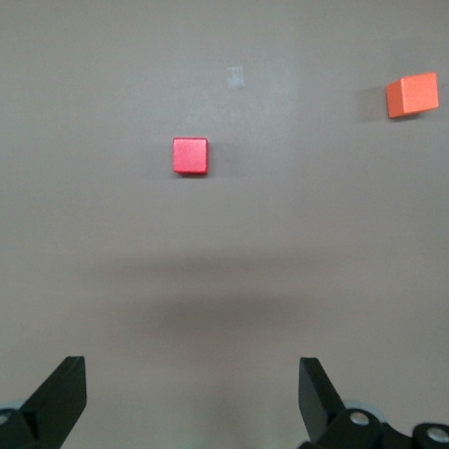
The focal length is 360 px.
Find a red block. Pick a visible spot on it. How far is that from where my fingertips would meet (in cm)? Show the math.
Where the fingertips would meet: pixel (193, 365), depth ≈ 16.4 cm
Red block: pixel (189, 150), depth ≈ 51.3 cm
Forward = object depth − fingertip depth = 51.3 − 16.4 = 34.9 cm
Right of the fingertips ≈ -2.8 cm
Down from the fingertips ≈ -17.3 cm
Total distance = √(forward² + right² + down²) = √(34.9² + (-2.8)² + (-17.3)²) = 39.1 cm
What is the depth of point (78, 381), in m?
0.145
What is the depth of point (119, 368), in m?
0.621
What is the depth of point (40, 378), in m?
0.625
